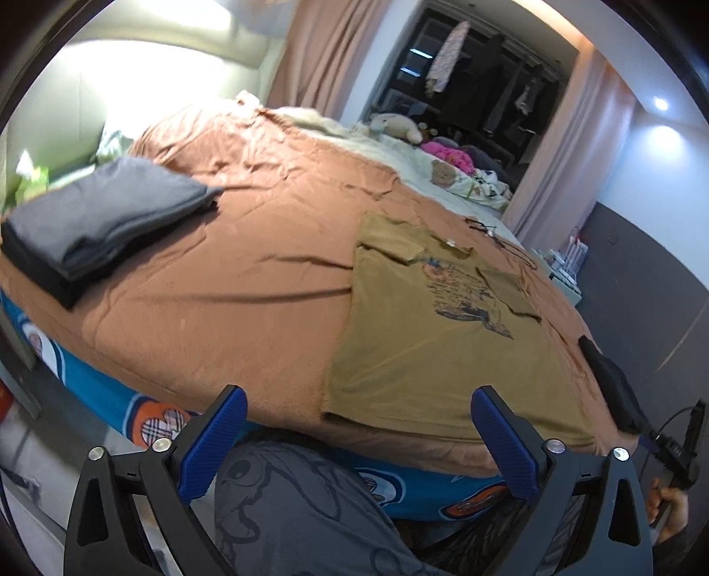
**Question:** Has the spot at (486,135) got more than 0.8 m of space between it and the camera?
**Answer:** yes

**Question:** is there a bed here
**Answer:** yes

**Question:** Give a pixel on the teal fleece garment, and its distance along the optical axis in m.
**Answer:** I can't see the teal fleece garment here.

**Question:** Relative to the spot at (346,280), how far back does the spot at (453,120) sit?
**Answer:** 1.142 m farther.

